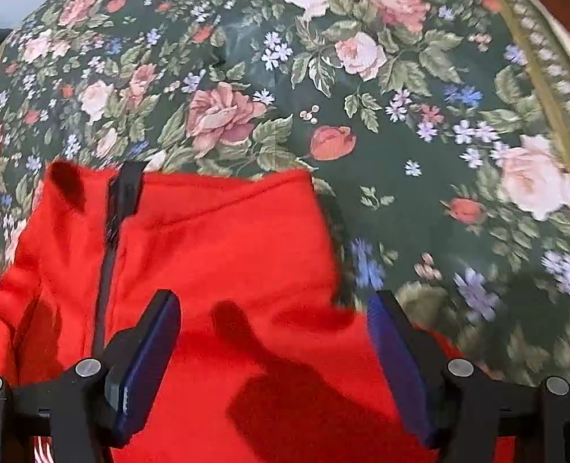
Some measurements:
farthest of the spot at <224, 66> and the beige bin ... Not visible
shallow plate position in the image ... Can't see any shallow plate
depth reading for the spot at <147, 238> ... 16.5 centimetres
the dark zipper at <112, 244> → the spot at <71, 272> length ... 4.1 centimetres
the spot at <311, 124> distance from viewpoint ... 21.4 centimetres
